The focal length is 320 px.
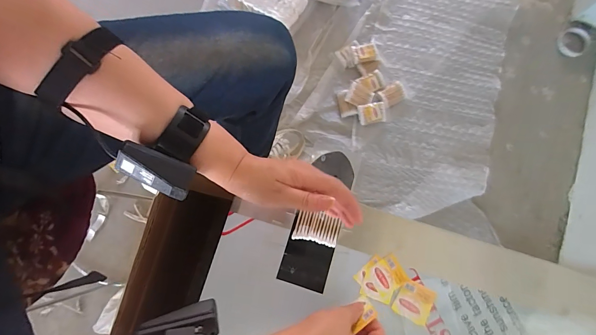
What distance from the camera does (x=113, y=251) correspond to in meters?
0.850

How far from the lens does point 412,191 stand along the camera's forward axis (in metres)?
0.875

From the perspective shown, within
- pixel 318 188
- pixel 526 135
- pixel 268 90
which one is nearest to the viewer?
pixel 318 188

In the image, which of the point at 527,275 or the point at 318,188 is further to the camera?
the point at 527,275

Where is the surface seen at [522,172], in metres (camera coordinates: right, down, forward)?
(0.618, 0.015, 0.897)

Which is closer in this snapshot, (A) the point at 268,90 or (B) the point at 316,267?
(B) the point at 316,267

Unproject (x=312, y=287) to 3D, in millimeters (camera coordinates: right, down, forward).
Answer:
(19, 151, 410)

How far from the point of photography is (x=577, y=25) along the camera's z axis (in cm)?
94.8

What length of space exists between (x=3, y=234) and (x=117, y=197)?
44.3 centimetres

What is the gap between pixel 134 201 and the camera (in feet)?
2.858

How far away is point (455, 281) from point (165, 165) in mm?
372

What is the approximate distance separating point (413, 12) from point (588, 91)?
0.541 meters

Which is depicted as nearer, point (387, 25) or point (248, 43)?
point (248, 43)

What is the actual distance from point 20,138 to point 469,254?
550 millimetres

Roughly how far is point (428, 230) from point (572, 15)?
98.2 cm

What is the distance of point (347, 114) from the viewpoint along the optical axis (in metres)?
0.910

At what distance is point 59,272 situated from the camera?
440mm

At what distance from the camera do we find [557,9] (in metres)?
0.979

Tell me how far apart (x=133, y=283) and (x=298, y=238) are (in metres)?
0.273

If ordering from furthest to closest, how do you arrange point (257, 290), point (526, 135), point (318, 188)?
point (526, 135)
point (257, 290)
point (318, 188)

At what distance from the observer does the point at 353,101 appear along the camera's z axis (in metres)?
0.895

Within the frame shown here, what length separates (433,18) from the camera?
95.6 cm

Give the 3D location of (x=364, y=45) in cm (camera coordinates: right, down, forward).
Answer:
(18.7, -34.2, 91.0)
